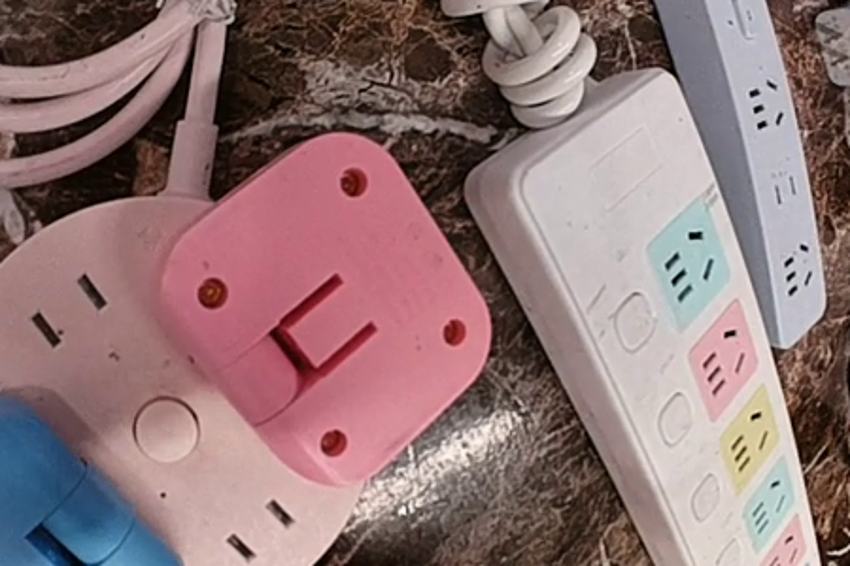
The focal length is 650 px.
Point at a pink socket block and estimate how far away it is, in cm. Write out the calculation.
Location: (318, 295)
Edges: (231, 397), (431, 218)
Span in the image = sqrt((431 - 231)^2 + (397 - 218)^2) = 268 px
True span ≈ 5.5 cm
Depth = focal length * true span / span in the image = 650 * 5.5 / 268 = 13.3 cm
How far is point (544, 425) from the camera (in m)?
0.21
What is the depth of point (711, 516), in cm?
21.9
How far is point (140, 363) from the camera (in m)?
0.12
